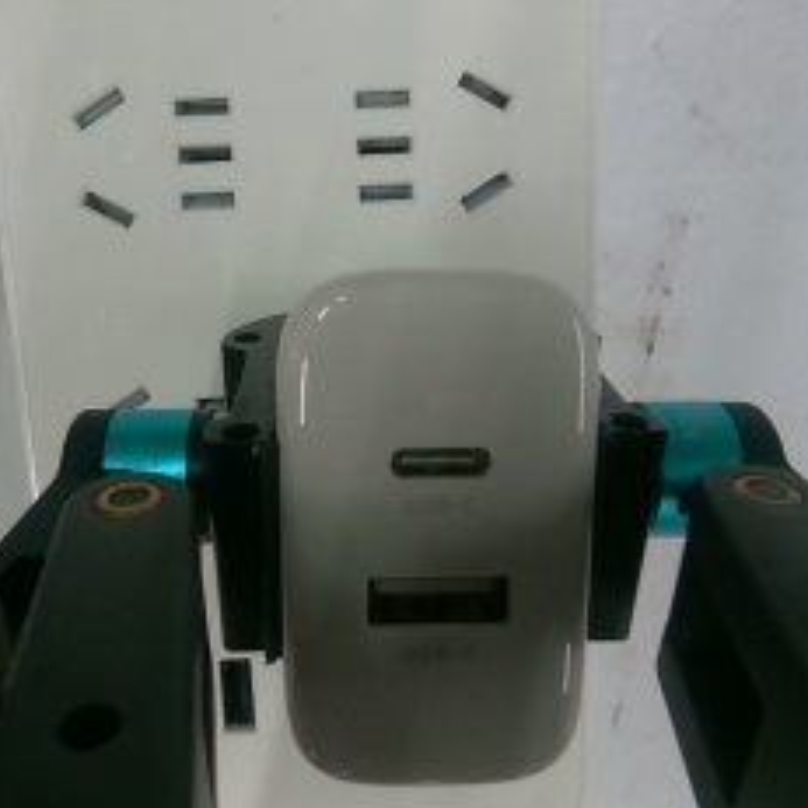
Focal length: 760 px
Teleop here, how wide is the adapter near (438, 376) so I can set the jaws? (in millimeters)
34 millimeters.

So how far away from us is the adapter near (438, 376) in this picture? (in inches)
3.3 inches.

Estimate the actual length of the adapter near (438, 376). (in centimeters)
6.0 centimeters.

